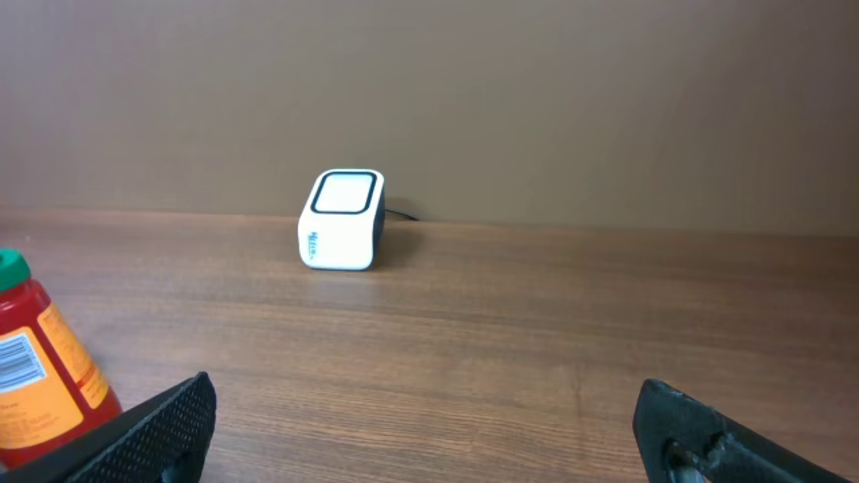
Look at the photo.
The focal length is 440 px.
(1) What's the left-right separation from the fingertips to the barcode, in cm?
Solution: 21.9 cm left
(2) How much more must the gripper move forward for its fingers to be level with the barcode, in cm?
Solution: 11.3 cm
